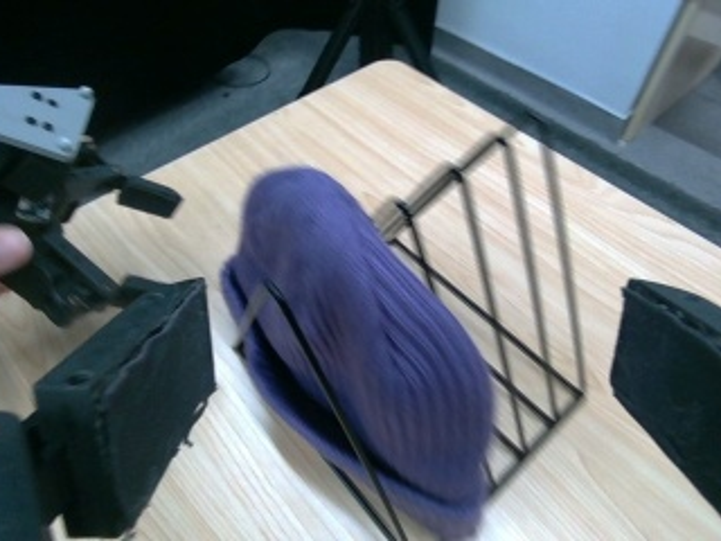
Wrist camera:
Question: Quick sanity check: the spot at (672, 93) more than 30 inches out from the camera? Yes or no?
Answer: Yes

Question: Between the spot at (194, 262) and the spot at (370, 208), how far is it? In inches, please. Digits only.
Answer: 6.2

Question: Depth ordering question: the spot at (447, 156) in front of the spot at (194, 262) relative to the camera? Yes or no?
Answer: No

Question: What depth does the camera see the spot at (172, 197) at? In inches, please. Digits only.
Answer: 14.2

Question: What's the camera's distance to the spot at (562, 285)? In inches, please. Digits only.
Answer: 15.3

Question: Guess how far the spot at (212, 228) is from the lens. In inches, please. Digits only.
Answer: 17.0

